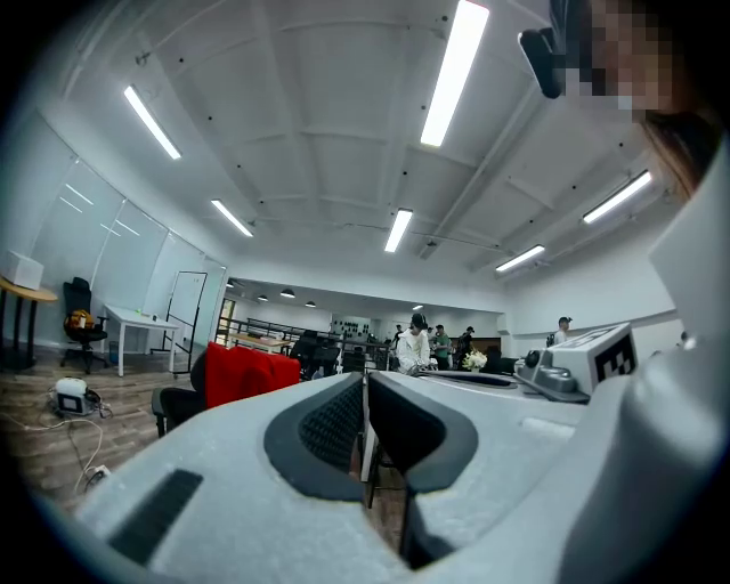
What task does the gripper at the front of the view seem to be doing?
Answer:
No clear task; it looks empty
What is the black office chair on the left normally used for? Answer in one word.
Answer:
Sitting
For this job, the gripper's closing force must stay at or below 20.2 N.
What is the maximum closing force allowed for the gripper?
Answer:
20.2 N
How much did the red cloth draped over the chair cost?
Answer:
Can't tell from the photo
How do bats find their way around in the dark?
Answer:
Many bats make high-pitched calls and listen for the echoes.
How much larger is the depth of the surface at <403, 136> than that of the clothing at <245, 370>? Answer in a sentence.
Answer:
The range offset of the surface at <403, 136> beyond the clothing at <245, 370> is 1.53 m.
